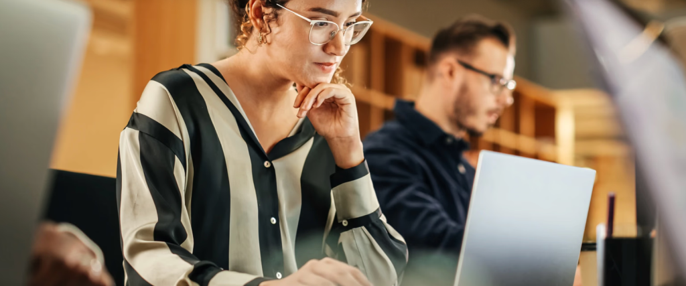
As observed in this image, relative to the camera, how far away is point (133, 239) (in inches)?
52.1

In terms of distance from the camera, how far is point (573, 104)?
1.80 m

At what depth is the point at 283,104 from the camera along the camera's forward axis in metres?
1.53

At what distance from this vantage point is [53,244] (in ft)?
4.52

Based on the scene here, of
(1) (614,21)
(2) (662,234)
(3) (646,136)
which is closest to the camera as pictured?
(2) (662,234)

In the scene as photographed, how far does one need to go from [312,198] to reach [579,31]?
80cm

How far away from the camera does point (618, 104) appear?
1.60 meters

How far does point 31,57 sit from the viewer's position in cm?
80

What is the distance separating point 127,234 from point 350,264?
0.45 meters

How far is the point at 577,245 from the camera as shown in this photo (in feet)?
4.50

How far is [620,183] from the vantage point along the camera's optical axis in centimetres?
157

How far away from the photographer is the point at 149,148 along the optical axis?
4.55ft

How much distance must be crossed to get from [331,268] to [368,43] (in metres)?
0.71

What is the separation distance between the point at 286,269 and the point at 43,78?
78cm

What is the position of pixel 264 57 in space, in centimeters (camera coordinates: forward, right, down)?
(153, -17, -19)

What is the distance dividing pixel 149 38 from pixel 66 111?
307 mm

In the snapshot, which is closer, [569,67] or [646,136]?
[646,136]

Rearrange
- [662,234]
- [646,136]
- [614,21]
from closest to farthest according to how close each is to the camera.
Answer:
[662,234] → [646,136] → [614,21]

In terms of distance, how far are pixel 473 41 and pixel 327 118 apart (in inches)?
22.2

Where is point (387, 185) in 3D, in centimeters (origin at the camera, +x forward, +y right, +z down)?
(168, 11, 10)

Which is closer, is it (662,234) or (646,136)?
(662,234)

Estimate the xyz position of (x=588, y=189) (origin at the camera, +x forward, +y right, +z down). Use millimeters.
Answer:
(1371, 489, 93)

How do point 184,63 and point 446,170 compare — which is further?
point 446,170
